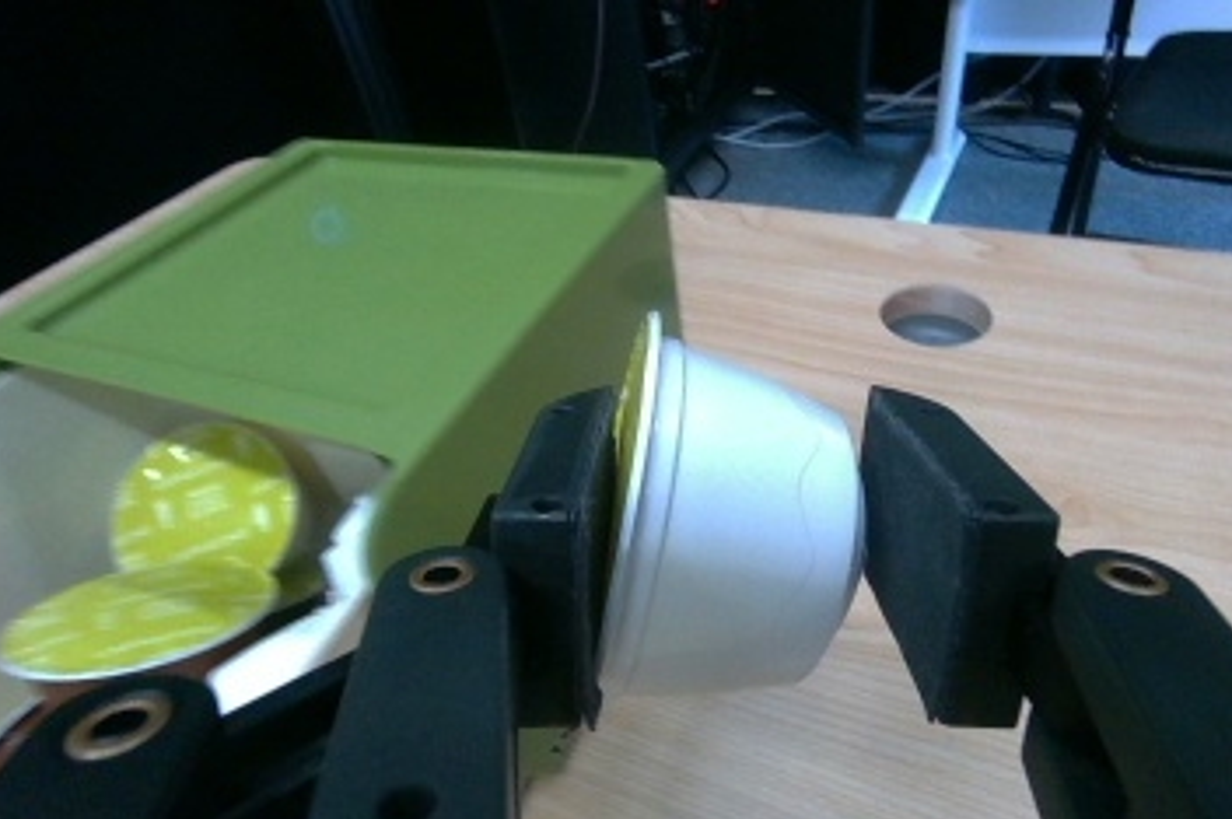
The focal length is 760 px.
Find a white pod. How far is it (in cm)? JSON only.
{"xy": [729, 516], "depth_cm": 7.9}
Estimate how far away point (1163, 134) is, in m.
0.846
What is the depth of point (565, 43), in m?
1.452
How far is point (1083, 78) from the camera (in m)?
1.810
